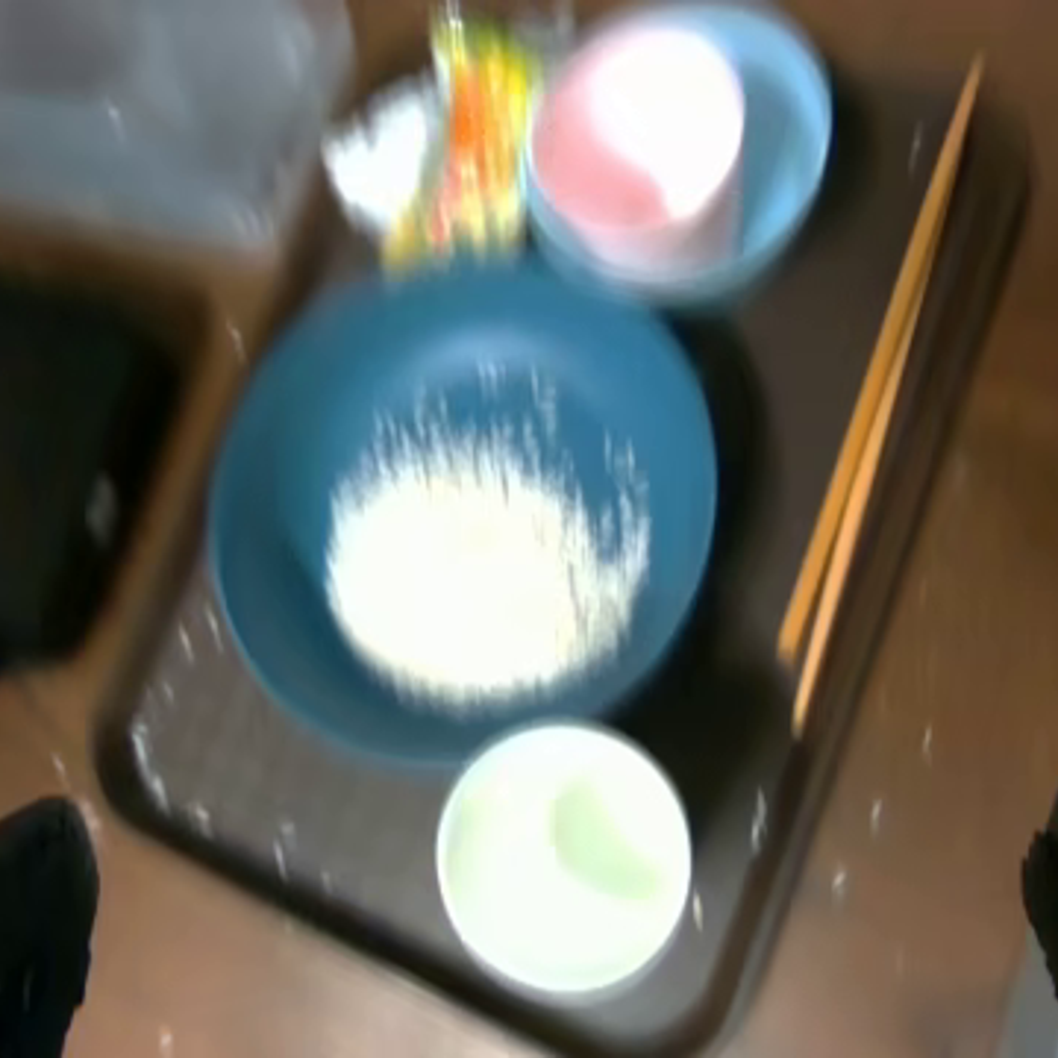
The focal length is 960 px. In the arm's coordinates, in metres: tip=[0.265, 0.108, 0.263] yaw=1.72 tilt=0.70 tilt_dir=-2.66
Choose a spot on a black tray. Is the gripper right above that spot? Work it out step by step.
Black tray: pixel (298, 818)
Where the gripper would land: (743, 778)
Error right in the image ≈ -0.185 m
Error up in the image ≈ -0.020 m
Image right, in the arm's axes = (cos(yaw), sin(yaw)) = (cos(1.72), sin(1.72)) = (-0.149, 0.989)
Image up, in the arm's axes = (-sin(yaw), cos(yaw)) = (-0.989, -0.149)
Move = error right × image right + error up × image up = -0.185 × (-0.149, 0.989) + (-0.020) × (-0.989, -0.149) = (0.047, -0.180) m
Target = tip + move = (0.265, 0.108) + (0.047, -0.180) = (0.312, -0.072) m
Distance to move = √(0.047² + (-0.180)²) = 0.186 m
Lined up (within 0.02 m)? 0.186 ≥ 0.02, so no
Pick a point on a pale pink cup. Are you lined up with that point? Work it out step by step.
Pale pink cup: pixel (636, 136)
Where the gripper would land: (743, 778)
Error right in the image ≈ -0.023 m
Error up in the image ≈ 0.221 m
Image right, in the arm's axes = (cos(yaw), sin(yaw)) = (cos(1.72), sin(1.72)) = (-0.149, 0.989)
Image up, in the arm's axes = (-sin(yaw), cos(yaw)) = (-0.989, -0.149)
Move = error right × image right + error up × image up = -0.023 × (-0.149, 0.989) + 0.221 × (-0.989, -0.149) = (-0.215, -0.056) m
Target = tip + move = (0.265, 0.108) + (-0.215, -0.056) = (0.050, 0.052) m
Distance to move = √((-0.215)² + (-0.056)²) = 0.222 m
Lined up (within 0.02 m)? 0.222 ≥ 0.02, so no
